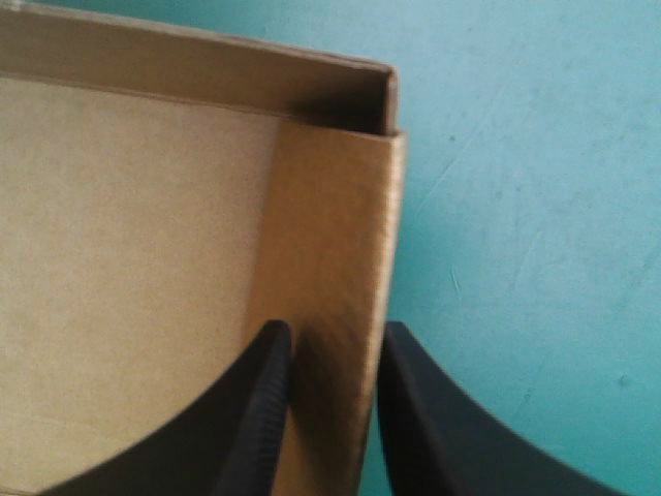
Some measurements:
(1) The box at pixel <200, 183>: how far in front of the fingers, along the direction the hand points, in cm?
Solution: 6.8cm.
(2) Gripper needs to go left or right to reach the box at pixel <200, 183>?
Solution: Left.
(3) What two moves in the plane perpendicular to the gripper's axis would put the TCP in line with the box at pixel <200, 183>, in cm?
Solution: Left by 4.6cm / up by 2.4cm.
